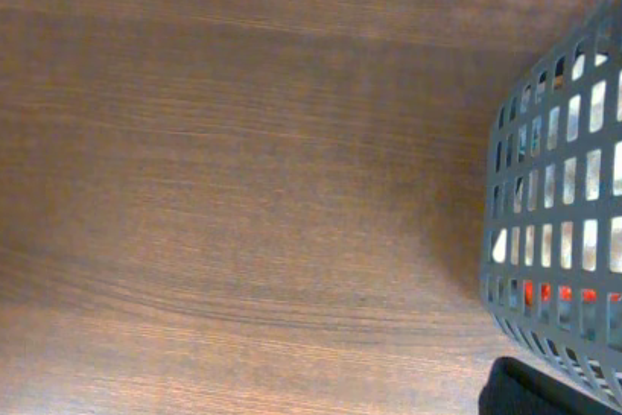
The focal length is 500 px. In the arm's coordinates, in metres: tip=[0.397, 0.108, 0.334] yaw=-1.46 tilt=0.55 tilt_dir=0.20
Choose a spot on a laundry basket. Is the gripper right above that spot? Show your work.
Laundry basket: pixel (602, 271)
Spot straight below the gripper: (262, 287)
Error right in the image ≈ 0.154 m
Error up in the image ≈ 0.020 m
Image right, in the arm's axes = (cos(yaw), sin(yaw)) = (cos(-1.46), sin(-1.46)) = (0.111, -0.994)
Image up, in the arm's axes = (-sin(yaw), cos(yaw)) = (0.994, 0.111)
Move = error right · image right + error up · image up = 0.154 · (0.111, -0.994) + 0.020 · (0.994, 0.111) = (0.037, -0.151) m
Goal = tip + move = (0.397, 0.108) + (0.037, -0.151) = (0.434, -0.043) m
Distance to move = √(0.037² + (-0.151)²) = 0.155 m
Lined up (within 0.02 m)? 0.155 ≥ 0.02, so no
